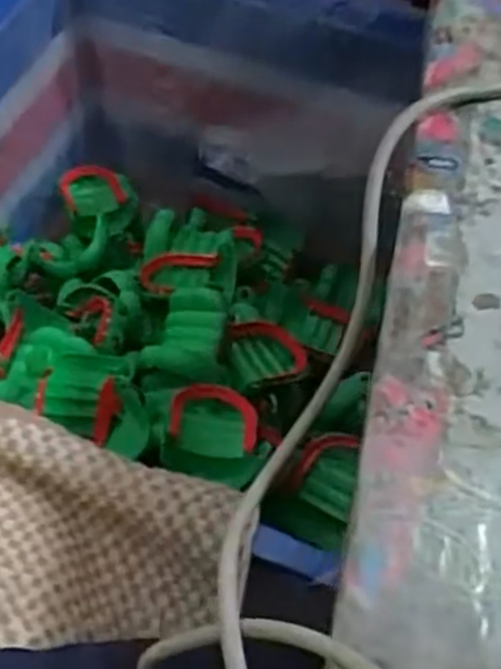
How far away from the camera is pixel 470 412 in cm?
33.9

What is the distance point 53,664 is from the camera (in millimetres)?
451

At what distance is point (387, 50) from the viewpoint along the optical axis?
888 millimetres

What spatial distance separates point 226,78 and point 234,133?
7.6 centimetres

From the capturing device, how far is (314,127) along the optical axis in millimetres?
980

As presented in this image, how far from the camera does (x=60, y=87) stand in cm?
102.6

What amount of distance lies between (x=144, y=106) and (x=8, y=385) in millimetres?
459

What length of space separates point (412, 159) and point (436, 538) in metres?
0.190

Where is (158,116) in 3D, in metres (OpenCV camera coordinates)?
(-0.118, -0.278, 1.072)

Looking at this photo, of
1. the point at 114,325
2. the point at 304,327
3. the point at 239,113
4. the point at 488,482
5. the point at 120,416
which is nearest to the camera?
the point at 488,482

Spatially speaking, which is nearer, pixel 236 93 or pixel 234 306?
pixel 234 306

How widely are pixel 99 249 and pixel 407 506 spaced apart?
0.753 metres

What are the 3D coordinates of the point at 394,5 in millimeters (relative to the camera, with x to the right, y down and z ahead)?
(142, -325, 832)

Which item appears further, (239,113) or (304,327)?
(239,113)

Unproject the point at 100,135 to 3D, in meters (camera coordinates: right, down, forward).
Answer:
(-0.198, -0.263, 1.112)

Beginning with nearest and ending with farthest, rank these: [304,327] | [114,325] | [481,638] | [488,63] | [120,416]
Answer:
[481,638]
[488,63]
[120,416]
[114,325]
[304,327]

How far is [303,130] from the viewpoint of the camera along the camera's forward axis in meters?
0.990

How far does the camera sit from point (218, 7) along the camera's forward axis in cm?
91.5

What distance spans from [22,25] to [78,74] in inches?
5.12

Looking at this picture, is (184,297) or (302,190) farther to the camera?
(302,190)

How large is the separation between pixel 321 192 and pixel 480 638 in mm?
739

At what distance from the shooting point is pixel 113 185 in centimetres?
105.6

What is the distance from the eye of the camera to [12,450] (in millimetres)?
621
